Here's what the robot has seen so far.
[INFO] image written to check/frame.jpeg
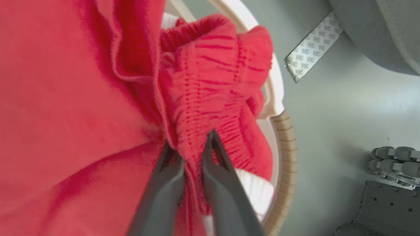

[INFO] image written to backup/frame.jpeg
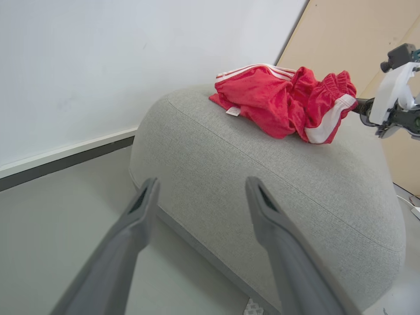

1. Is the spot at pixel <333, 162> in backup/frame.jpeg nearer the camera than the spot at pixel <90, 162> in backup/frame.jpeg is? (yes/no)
Yes.
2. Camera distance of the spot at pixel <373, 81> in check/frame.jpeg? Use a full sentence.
The estimated depth of the spot at pixel <373, 81> in check/frame.jpeg from the camera is 464 millimeters.
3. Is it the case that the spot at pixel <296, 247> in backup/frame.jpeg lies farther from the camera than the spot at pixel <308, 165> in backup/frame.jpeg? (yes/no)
No.
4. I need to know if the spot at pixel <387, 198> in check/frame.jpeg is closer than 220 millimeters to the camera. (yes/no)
No.
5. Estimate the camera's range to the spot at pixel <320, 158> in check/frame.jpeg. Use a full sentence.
The spot at pixel <320, 158> in check/frame.jpeg has a depth from the camera of 417 millimeters.
